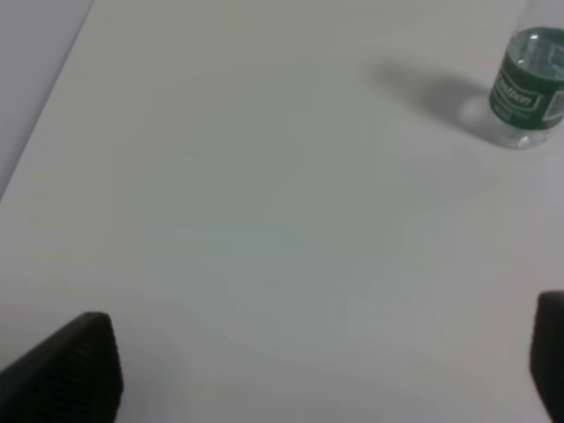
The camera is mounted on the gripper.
range to the bottle seen at 528,92: 16 inches
point 142,136 depth (from camera): 19 inches
farther from camera (point 129,272 vs point 466,398): Point 129,272
point 266,199 depth (from camera): 16 inches
sensor-to-point 399,300 distance: 14 inches
